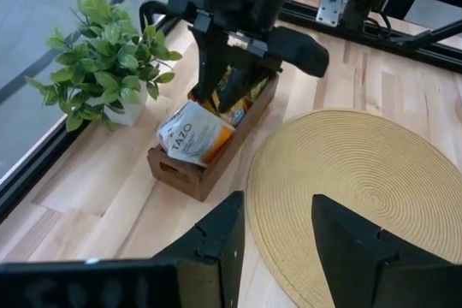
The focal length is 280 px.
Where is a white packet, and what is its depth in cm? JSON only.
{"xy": [195, 133], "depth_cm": 32.6}
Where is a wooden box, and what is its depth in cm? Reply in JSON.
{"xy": [187, 176], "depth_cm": 33.3}
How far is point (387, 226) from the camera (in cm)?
38.4
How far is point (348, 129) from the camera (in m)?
0.479
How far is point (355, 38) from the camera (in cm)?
64.0
